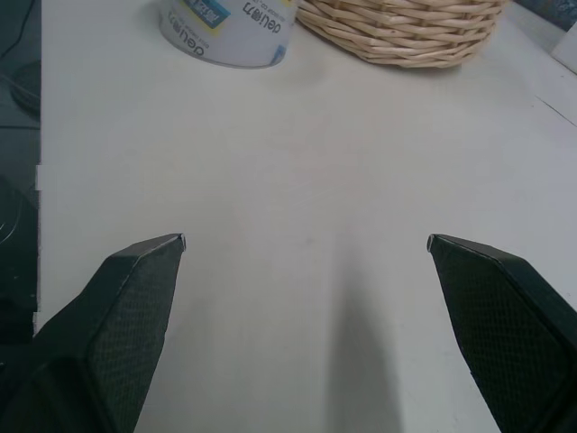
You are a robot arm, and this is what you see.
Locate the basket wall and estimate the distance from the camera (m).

[406, 32], 0.254 metres

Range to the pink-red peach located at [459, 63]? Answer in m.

not found

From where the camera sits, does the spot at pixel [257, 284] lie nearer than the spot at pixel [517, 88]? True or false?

true

